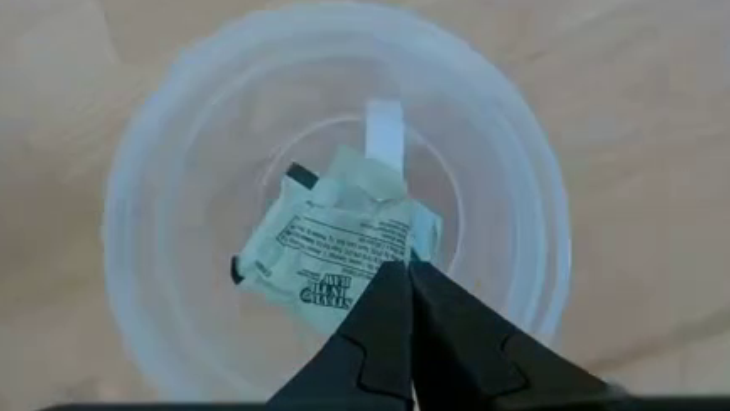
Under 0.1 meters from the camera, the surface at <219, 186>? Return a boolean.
False

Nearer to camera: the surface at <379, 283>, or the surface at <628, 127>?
The surface at <379, 283>.

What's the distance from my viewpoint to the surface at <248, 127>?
0.175 meters.

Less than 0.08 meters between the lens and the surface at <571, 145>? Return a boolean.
False

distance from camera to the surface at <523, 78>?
0.165 meters.

